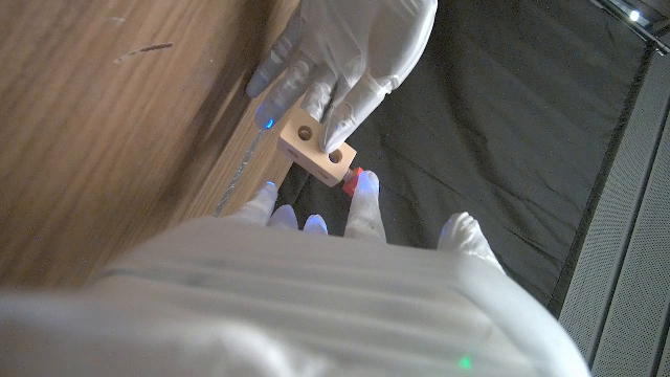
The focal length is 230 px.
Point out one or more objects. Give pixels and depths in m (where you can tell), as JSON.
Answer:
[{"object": "red-headed screw", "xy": [350, 185]}, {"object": "block", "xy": [314, 148], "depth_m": 0.198}]

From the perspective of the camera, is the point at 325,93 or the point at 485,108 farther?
the point at 485,108

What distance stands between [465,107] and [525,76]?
21.5cm

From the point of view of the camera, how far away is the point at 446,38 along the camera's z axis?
2.253 ft

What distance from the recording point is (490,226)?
2.128 ft

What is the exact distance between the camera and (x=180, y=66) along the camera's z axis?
0.547 ft

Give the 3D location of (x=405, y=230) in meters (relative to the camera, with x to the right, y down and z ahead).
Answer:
(0.179, 0.085, 0.622)

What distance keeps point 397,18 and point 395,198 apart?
49.2cm

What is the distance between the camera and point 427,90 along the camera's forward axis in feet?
2.19

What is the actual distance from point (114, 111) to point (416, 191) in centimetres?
60.7

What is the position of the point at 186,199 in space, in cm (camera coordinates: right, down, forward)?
(-16.1, 0.3, 24.6)

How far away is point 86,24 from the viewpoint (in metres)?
0.11

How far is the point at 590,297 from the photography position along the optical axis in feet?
3.69

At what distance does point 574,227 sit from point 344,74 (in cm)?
83.6

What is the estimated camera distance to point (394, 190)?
630 mm

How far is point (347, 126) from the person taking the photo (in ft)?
0.61

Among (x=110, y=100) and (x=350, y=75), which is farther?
(x=350, y=75)

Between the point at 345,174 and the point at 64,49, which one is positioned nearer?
the point at 64,49
